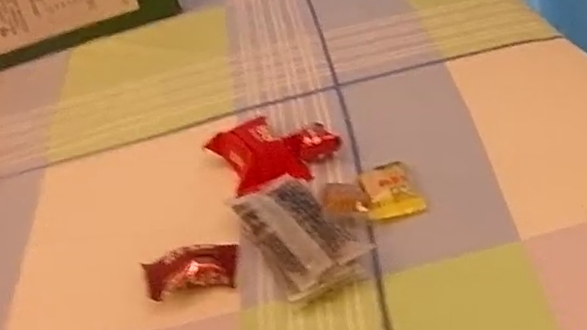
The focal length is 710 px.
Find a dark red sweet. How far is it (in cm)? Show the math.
Position in the image: (192, 268)
Opposite edges: (144, 279), (236, 262)
Size in pixels = sqrt((236 - 144)^2 + (279 - 262)^2) = 94 px
Actual size: about 5.1 cm
Distance from the camera = focal length * actual size / size in pixels = 710 * 5.1 / 94 = 38.5 cm
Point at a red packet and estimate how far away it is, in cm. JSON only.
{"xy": [261, 153], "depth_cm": 41.4}
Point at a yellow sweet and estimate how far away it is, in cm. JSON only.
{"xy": [388, 192], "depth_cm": 38.5}
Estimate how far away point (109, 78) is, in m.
0.54
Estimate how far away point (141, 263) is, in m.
0.37
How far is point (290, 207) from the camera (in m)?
0.37
